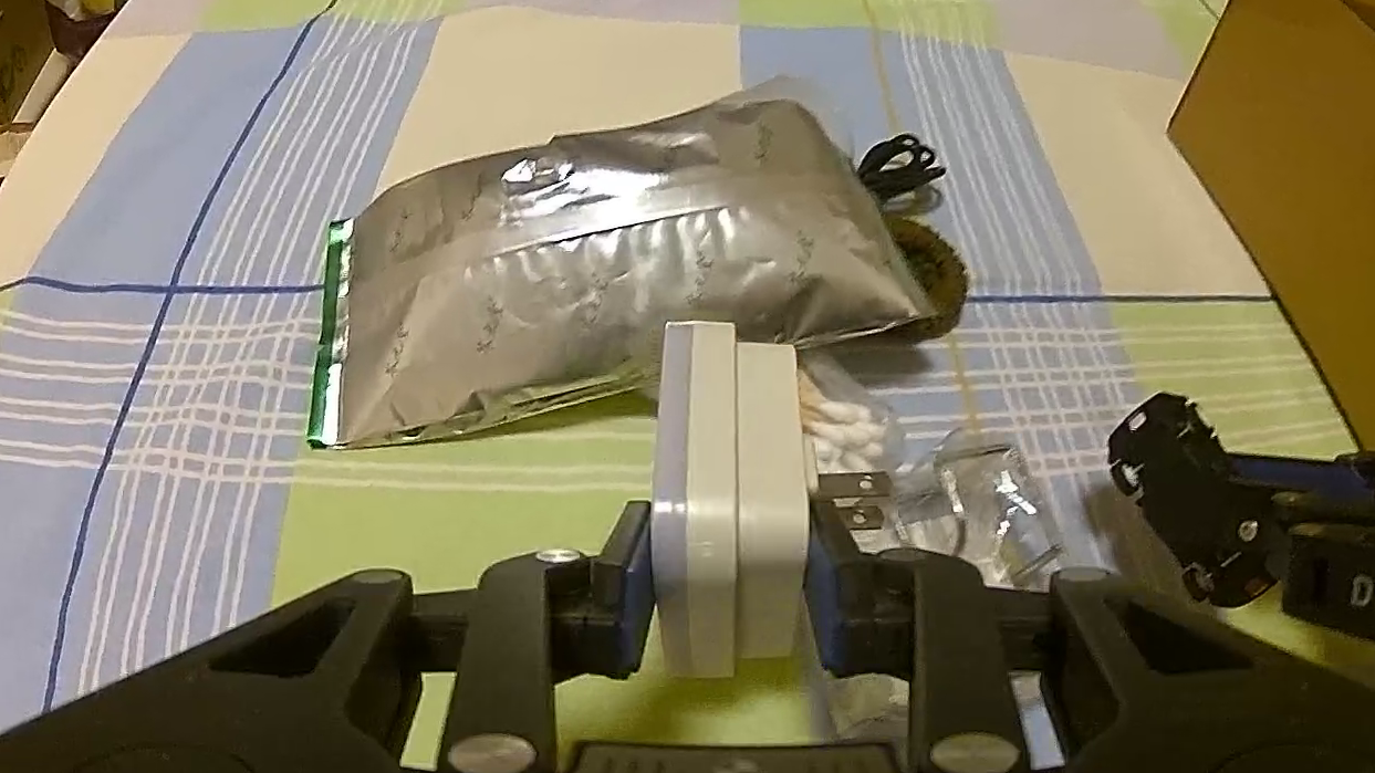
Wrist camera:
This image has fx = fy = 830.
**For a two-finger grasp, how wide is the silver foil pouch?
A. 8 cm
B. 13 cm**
A

